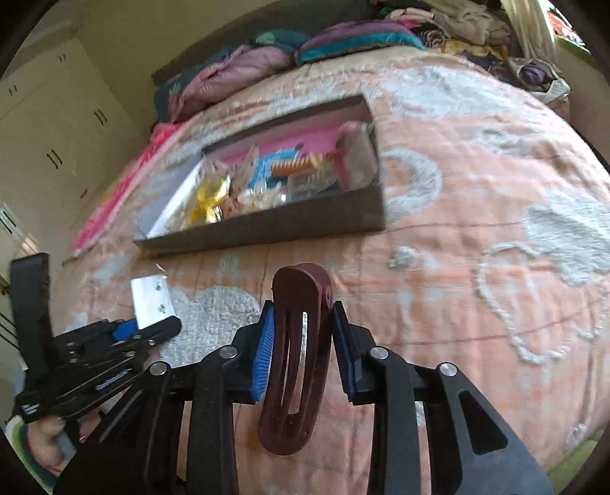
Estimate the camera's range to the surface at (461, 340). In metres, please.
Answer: Approximately 0.103 metres.
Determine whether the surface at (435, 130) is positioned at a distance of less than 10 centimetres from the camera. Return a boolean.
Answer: false
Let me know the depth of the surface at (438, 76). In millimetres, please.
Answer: The camera is 336 millimetres from the surface at (438, 76).
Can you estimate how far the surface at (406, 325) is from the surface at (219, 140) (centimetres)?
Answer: Roughly 40.1 centimetres.
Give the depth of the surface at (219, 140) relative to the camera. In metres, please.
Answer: Its depth is about 0.366 metres.
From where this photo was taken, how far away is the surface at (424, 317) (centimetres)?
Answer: Maybe 12.0 centimetres.
